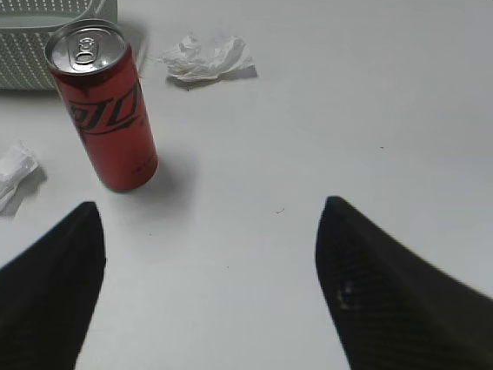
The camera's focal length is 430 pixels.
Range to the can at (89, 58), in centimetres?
approximately 28.0 centimetres

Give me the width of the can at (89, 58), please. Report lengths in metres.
approximately 0.053 metres

